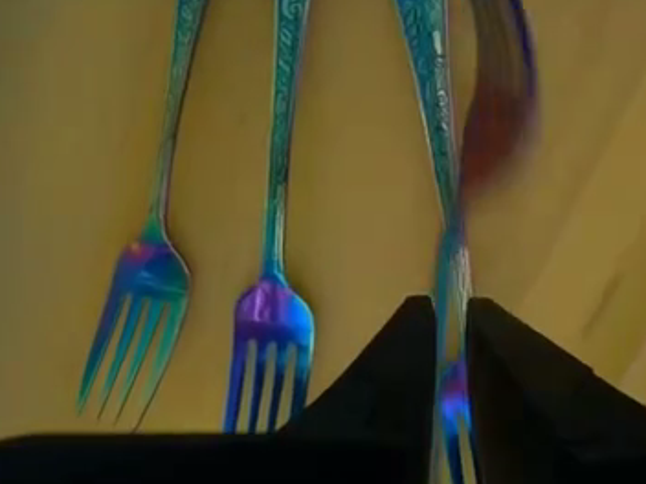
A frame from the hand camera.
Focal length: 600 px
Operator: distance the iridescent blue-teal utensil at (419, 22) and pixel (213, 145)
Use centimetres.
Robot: About 6.5 cm apart.
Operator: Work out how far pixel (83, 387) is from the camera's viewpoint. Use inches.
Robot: About 7.9 in.
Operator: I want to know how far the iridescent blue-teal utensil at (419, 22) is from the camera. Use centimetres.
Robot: About 14.7 cm.
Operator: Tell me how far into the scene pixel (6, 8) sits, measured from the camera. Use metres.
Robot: The depth is 0.165 m.
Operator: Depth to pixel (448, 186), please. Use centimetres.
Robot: About 16.1 cm.
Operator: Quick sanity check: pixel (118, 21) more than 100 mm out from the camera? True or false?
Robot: true
